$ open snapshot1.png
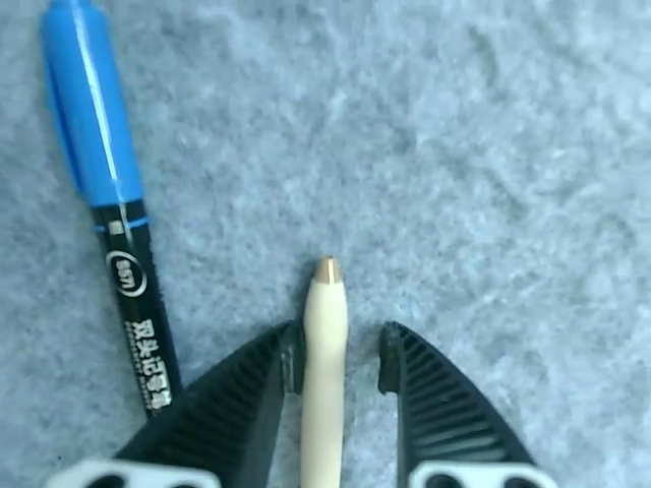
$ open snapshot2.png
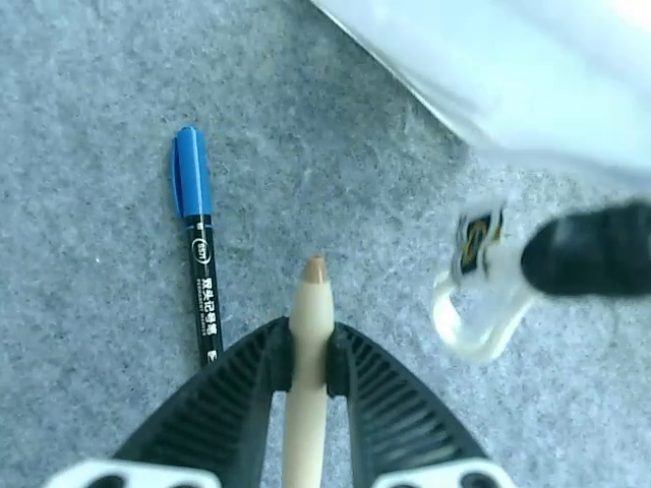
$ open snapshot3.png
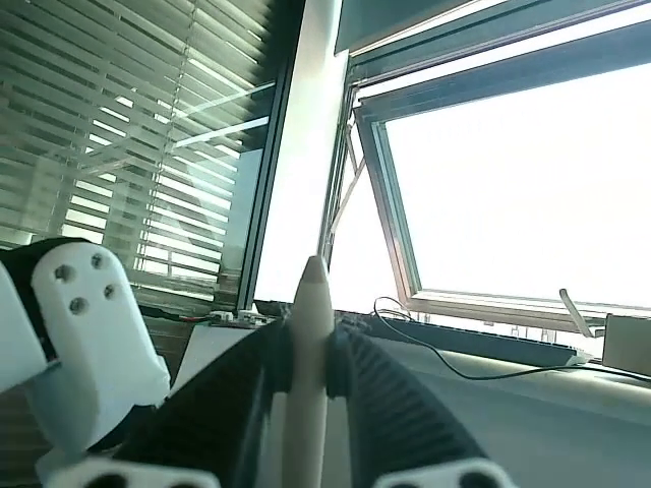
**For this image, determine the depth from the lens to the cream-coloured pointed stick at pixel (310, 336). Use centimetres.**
12.6cm

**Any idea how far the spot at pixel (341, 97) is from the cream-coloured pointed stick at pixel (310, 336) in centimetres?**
81.3cm

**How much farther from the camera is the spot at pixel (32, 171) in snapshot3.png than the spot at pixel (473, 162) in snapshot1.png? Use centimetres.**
46.3cm

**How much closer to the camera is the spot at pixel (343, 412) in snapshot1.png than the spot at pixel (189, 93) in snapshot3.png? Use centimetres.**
58.8cm

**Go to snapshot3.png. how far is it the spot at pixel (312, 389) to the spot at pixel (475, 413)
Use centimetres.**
41.4cm

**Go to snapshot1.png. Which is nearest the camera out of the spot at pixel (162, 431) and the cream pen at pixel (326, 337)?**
The spot at pixel (162, 431)

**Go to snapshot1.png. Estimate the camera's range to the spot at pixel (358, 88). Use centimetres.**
11.0cm

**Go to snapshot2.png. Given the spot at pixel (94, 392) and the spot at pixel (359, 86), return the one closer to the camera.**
The spot at pixel (94, 392)

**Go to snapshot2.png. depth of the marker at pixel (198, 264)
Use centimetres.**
19.7cm

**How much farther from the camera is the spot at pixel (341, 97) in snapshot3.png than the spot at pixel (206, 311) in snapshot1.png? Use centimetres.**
75.3cm

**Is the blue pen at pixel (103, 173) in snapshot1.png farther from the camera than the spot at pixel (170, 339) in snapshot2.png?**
No

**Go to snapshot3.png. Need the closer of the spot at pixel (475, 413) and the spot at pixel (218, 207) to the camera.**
The spot at pixel (475, 413)

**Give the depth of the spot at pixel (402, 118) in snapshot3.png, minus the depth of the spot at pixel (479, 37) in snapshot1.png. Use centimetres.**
74.7cm

